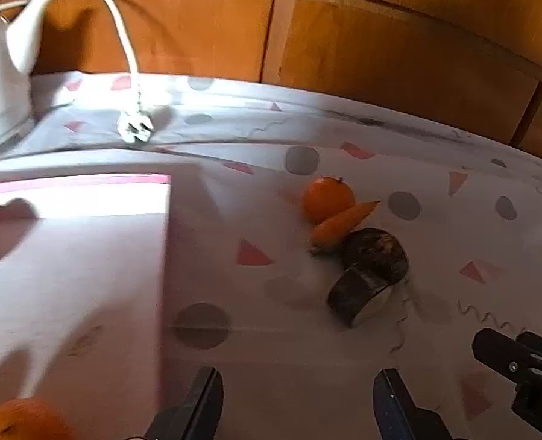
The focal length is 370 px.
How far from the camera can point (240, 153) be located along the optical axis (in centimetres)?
31.6

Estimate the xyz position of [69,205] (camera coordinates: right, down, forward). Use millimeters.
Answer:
(-142, -15, 233)

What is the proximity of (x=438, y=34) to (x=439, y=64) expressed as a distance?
0.042m

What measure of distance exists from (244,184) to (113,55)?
10.85 inches

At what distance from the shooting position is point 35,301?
7.01 inches

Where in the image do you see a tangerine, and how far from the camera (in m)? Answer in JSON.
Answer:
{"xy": [327, 198], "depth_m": 0.261}

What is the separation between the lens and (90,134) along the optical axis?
0.337 meters

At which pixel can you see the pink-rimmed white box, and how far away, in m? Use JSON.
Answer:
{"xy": [58, 292], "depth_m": 0.185}

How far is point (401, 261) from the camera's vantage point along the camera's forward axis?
0.232 metres

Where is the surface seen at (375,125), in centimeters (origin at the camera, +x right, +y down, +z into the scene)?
(12.9, -12.3, 44.5)

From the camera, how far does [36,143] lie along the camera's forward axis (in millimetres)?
320

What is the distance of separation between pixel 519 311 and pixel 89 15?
543 mm

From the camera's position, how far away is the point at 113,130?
1.131 ft

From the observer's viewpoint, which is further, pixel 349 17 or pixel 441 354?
pixel 349 17

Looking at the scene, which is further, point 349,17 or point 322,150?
point 349,17

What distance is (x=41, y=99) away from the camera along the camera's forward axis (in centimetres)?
37.7

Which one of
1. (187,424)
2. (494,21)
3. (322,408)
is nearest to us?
(187,424)

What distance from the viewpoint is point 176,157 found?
0.287 m

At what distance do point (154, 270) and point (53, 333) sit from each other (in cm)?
7.0
